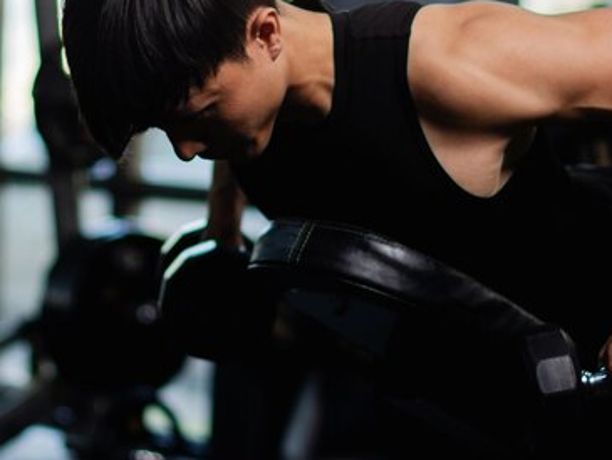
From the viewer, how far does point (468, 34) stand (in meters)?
1.18

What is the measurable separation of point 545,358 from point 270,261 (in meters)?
0.23

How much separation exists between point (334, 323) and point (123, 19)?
37 cm

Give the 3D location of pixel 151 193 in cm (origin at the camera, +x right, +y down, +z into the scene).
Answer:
(-39, -9, 336)

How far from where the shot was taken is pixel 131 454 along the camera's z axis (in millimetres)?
2560

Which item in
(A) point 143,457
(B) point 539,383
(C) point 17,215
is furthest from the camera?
(C) point 17,215

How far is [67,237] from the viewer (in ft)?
8.80

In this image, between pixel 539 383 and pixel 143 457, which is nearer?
pixel 539 383

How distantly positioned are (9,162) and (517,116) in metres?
2.79

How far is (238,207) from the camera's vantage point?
4.84ft

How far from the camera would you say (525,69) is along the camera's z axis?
1157mm

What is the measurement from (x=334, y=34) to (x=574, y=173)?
0.34 m

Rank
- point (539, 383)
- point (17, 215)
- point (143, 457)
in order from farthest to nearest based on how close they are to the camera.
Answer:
point (17, 215), point (143, 457), point (539, 383)

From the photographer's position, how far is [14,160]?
12.3 feet

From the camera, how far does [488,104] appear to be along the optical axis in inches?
45.8

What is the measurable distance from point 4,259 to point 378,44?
288cm

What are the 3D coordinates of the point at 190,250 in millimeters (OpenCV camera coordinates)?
(-114, 21, 1292)

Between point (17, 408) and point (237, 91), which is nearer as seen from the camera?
point (237, 91)

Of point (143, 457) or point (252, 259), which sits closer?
point (252, 259)

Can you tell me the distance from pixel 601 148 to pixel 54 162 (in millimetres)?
1122

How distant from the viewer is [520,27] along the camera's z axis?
1.17 metres

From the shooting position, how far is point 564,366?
1028 mm

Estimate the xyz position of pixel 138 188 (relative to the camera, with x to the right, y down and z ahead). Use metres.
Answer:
(-0.43, -0.11, 3.39)
